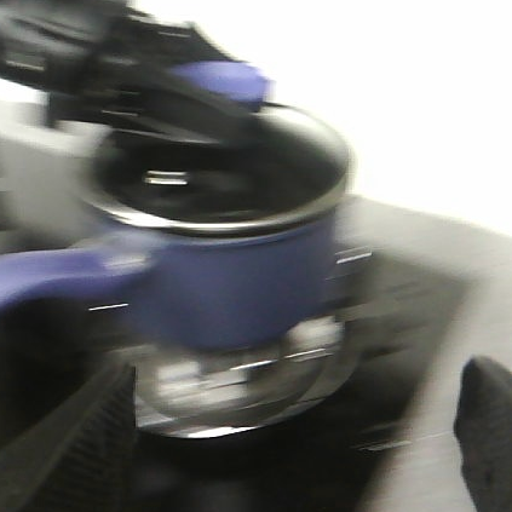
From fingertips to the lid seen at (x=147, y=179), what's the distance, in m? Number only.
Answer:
0.235
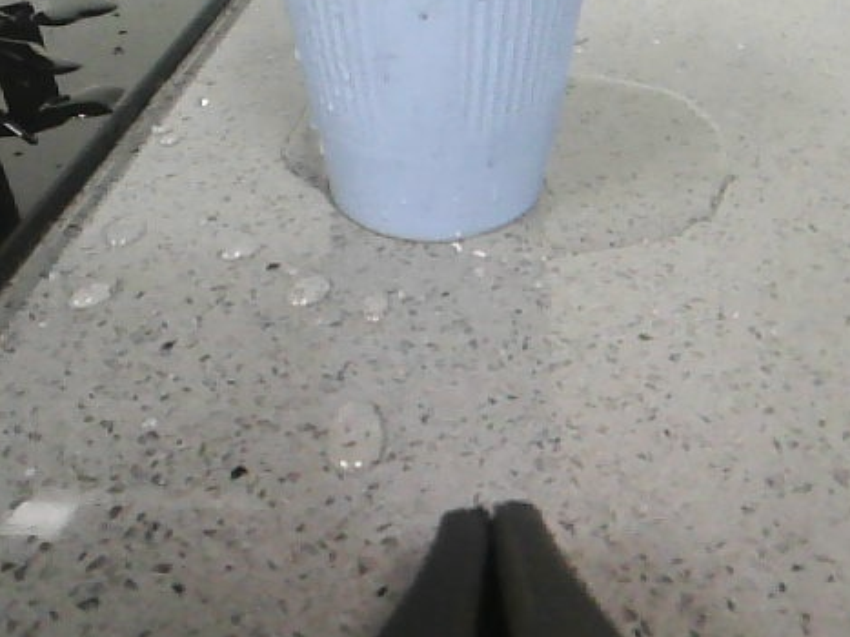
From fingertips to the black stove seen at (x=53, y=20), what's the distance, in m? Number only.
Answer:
0.281
